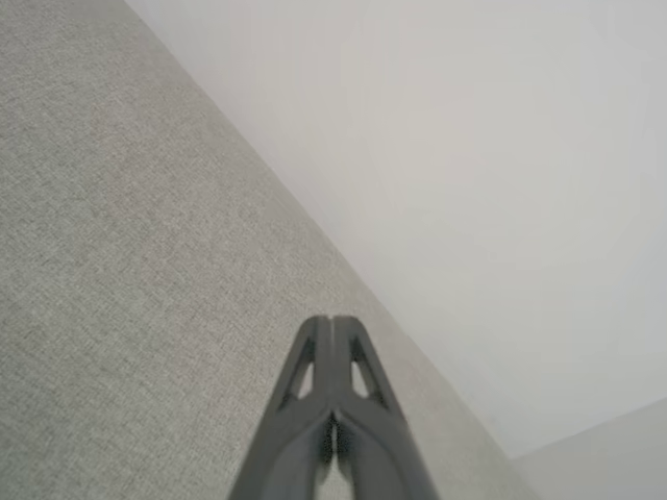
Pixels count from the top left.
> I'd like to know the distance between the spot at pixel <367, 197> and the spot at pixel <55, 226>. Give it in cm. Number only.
46.3
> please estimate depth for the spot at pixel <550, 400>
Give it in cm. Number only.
79.4
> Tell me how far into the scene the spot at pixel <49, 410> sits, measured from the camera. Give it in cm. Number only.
18.1
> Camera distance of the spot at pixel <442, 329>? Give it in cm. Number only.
74.6
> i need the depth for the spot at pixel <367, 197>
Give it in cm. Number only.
65.4
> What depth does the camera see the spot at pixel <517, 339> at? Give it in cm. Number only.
74.2
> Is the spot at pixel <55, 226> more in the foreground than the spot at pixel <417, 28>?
Yes.
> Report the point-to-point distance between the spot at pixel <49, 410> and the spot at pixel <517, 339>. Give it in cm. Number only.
67.6
